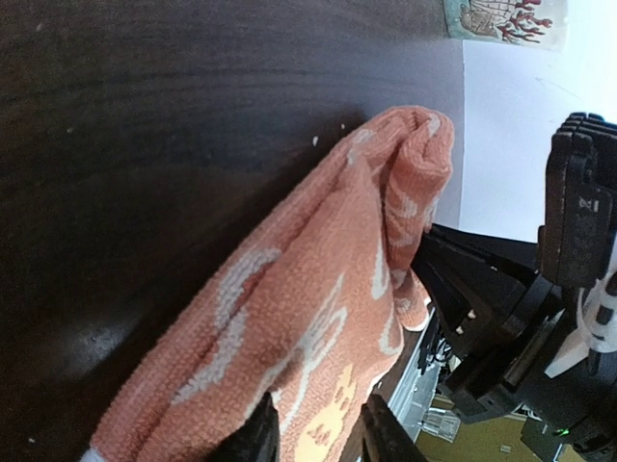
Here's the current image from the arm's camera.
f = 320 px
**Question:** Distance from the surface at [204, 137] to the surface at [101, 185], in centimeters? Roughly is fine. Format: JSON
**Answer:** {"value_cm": 3}

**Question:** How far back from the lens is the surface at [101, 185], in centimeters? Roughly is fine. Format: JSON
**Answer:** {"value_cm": 5}

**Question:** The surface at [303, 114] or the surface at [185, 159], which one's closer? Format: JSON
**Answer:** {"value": "surface at [185, 159]"}

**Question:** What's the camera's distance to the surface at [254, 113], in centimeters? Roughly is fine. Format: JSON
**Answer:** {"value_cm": 8}

